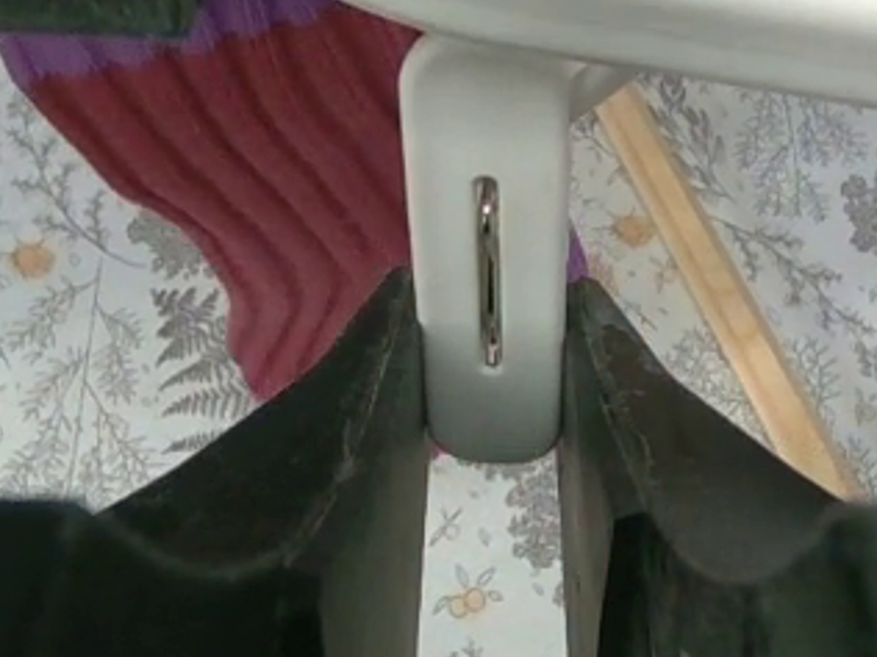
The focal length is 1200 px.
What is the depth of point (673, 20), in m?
0.089
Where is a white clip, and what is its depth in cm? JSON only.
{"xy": [487, 98], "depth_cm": 10.4}
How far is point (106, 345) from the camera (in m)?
0.578
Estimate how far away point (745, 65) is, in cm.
9.2
